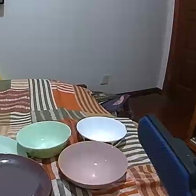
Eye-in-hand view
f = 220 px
**Which has the lower depth value, the spot at pixel (160, 90) or the spot at pixel (174, 158)? Reply in plain English.**
The spot at pixel (174, 158) sits closer.

**Which has the lower depth value, the spot at pixel (104, 27) or the spot at pixel (68, 153)? Reply in plain English.**
The spot at pixel (68, 153) sits closer.

**Which has the lower depth value, the spot at pixel (159, 128) or the spot at pixel (135, 0)? Reply in plain English.**
The spot at pixel (159, 128) sits closer.

**Could you work out the distance between the spot at pixel (160, 90) and the spot at pixel (135, 0)? A rough figure will do. Reply in plain English.**
Somewhere around 1.2 meters.

**What's the z-distance of the spot at pixel (21, 5) from the camera? A rough figure will do. Reply in plain English.**
It's 1.5 meters away.

